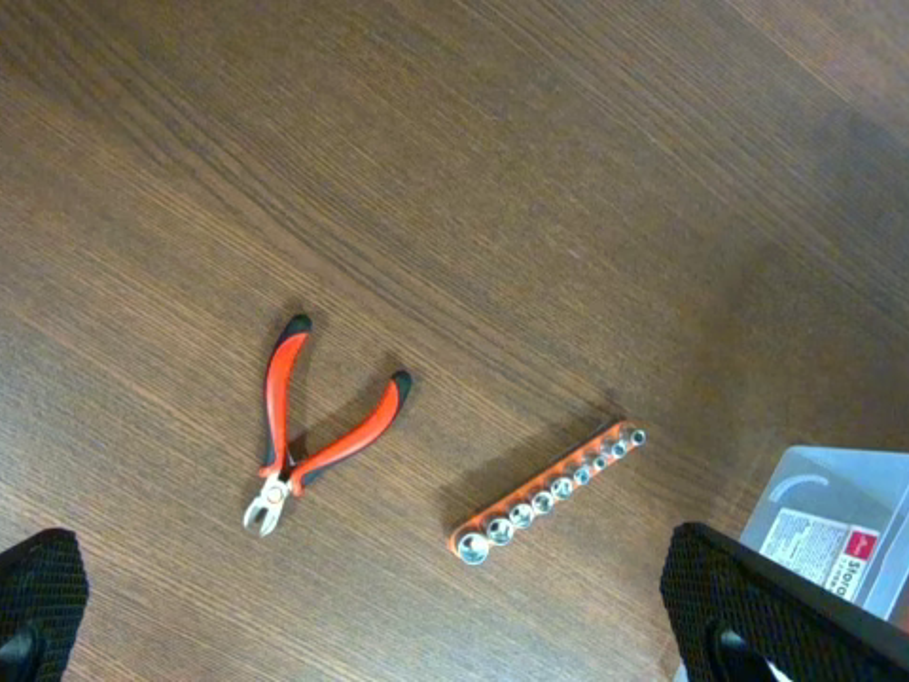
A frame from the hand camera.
If this image were shown on a transparent display and viewed from its front, is the white label at pixel x=822, y=540 to the right or left of the orange socket rail at pixel x=548, y=497?

Right

To push the orange socket rail at pixel x=548, y=497 away from the white label at pixel x=822, y=540, should I put my hand on the right or left side of the orange socket rail at pixel x=548, y=497, as seen from the camera?

Right

